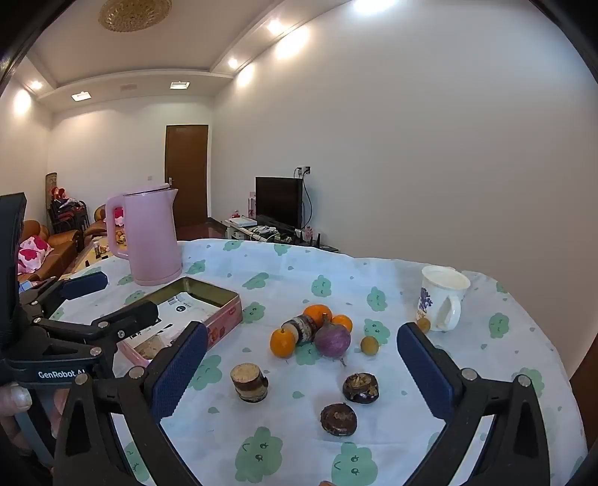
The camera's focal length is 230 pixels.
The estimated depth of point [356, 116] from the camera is 143.1cm.
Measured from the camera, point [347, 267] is 51.0cm away.
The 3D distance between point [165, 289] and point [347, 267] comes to 38.4cm.
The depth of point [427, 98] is 98.7cm.
